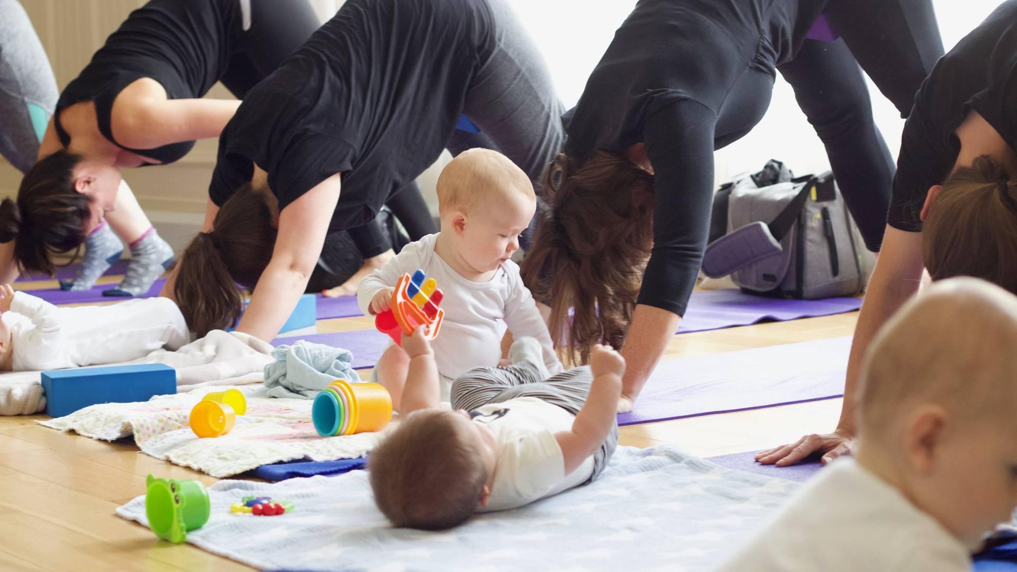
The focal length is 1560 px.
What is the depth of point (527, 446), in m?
2.050
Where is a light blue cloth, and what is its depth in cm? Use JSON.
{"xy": [307, 369], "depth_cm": 272.1}
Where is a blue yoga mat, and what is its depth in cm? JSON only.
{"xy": [308, 468], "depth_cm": 224.9}
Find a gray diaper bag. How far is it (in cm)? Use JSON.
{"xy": [784, 235], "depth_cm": 408.0}
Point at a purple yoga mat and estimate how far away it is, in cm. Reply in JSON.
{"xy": [742, 380], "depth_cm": 285.0}
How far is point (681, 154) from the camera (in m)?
2.487
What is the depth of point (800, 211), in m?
4.060
